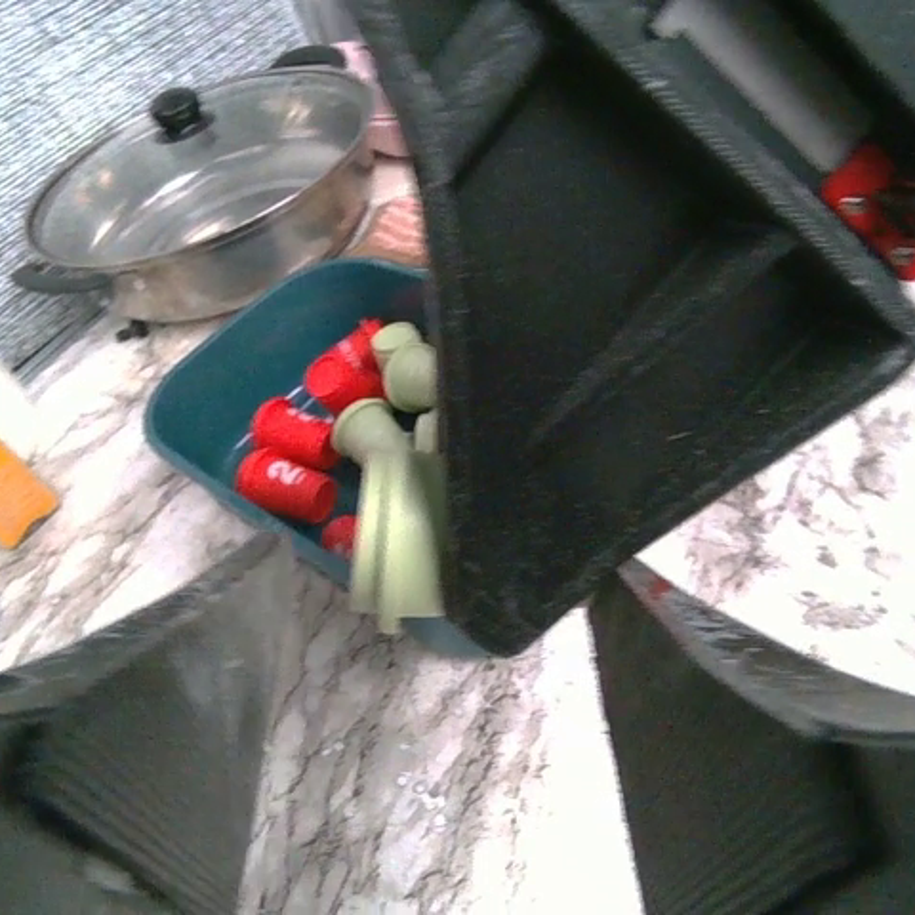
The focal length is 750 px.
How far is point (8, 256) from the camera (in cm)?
58.5
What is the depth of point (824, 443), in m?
0.35
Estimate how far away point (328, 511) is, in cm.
38.8
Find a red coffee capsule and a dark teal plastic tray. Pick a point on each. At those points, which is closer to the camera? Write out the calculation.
Red coffee capsule: at (298, 494), depth ≈ 37.1 cm
Dark teal plastic tray: at (256, 361), depth ≈ 43.6 cm
Comparison: 37.1 < 43.6
Answer: red coffee capsule
